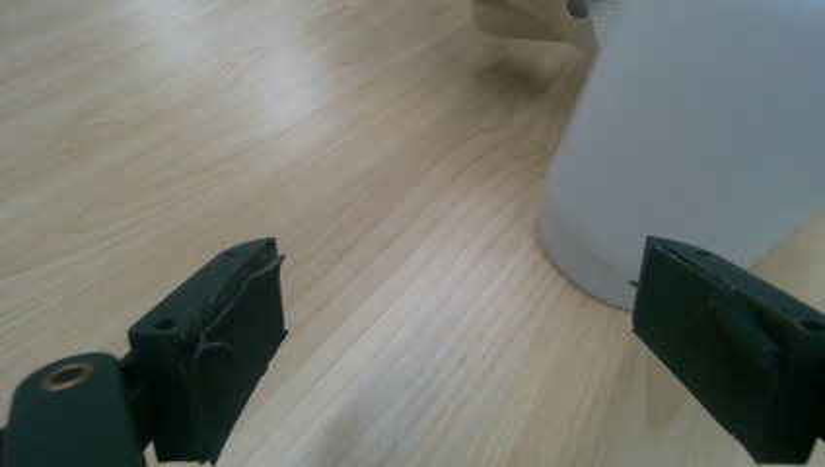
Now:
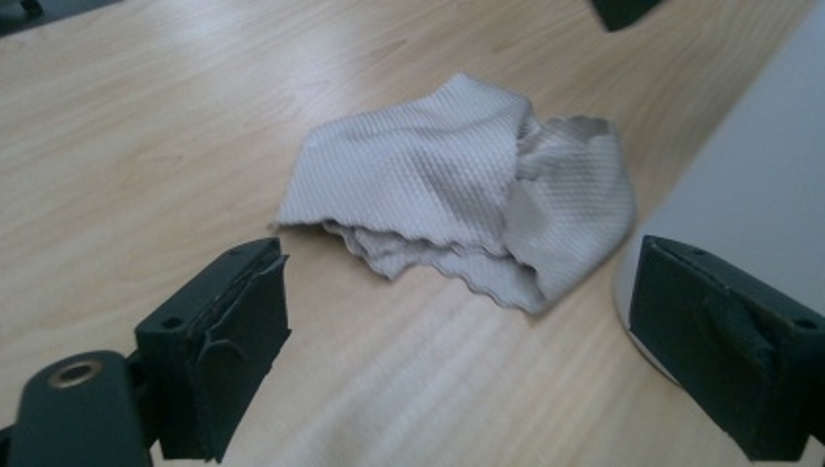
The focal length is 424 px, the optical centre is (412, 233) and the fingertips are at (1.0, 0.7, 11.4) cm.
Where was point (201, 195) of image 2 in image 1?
[145, 155]
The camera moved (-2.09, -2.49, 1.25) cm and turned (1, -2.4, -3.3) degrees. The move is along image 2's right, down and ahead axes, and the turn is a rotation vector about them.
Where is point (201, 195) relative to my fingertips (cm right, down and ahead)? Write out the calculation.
In image 1: (145, 155)
Lens distortion: small
Without the rotation = (145, 155) rotated by (-1, 2.4, 3.3) degrees = (175, 150)
Parallax in y = 150 - 195 = -45 px
Pixels from centre = 150 - 233 = -83 px
Depth = (focal length * move down - pixels from centre * move ahead) / parallax = (424 * (-2.49) - (-83) * 1.25) / (-45) = (-1055.76 - (-103.75)) / (-45) = -952.01 / (-45) = 21.2 cm
Right of the camera ~ -10.7 cm
Down from the camera ~ -1.9 cm
Offset = (right, down, depth) - fingertips = (-10.7, -1.9, 21.2) - (1.0, 0.7, 11.4) = (-11.7, -2.6, 9.8) cm
Would closing now pinch that exact spot? no
